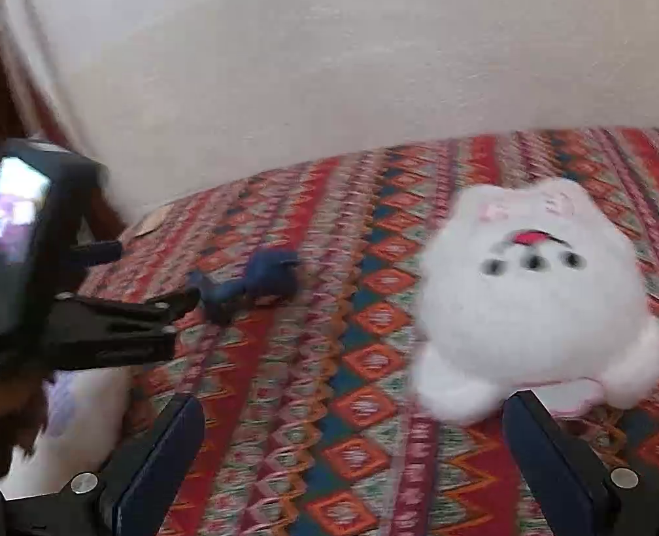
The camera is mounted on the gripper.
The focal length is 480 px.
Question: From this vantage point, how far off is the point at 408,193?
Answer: ~0.428m

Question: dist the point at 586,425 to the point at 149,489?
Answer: ~0.238m

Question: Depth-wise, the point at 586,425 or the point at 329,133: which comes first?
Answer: the point at 586,425

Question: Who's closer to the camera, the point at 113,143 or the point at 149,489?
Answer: the point at 149,489

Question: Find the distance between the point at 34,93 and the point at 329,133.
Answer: ~0.701m

